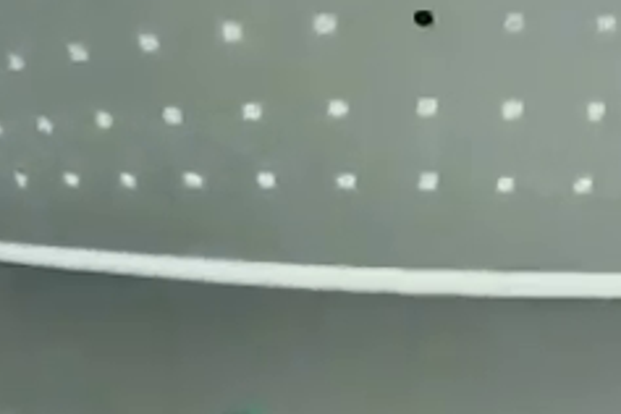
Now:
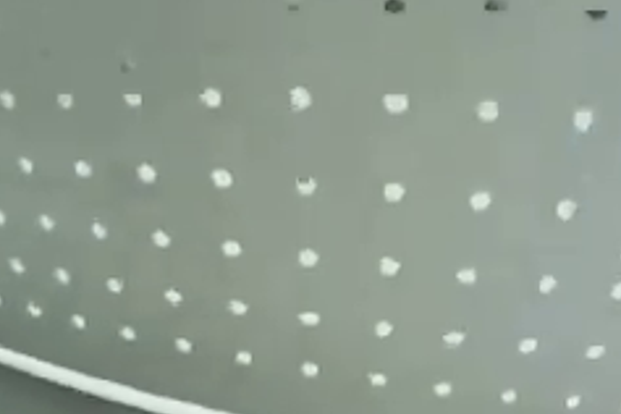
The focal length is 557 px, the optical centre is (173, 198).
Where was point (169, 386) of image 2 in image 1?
[178, 239]
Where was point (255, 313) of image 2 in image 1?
[263, 114]
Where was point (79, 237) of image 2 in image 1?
[50, 67]
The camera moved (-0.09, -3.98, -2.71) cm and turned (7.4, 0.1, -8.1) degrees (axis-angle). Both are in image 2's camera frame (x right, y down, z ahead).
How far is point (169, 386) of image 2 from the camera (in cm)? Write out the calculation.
In image 1: (178, 239)
Lens distortion: too large to triangulate
Depth ≈ 23.5 cm
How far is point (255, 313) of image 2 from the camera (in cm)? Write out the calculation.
In image 1: (263, 114)
Lens distortion: small
With the camera's turn undone = (263, 114) rotated by (-7.4, -0.1, 8.1) degrees = (267, 200)
Shift in y = 200 − 313 = -113 px
Pixels from centre = 200 − 198 = 2 px
Depth = (focal length × move down − pixels from centre × move ahead) / shift = (557 × (-3.98) − 2 × (-2.71)) / (-113) = (-2216.86 − (-5.42)) / (-113) = -2211.44 / (-113) = 19.6 cm
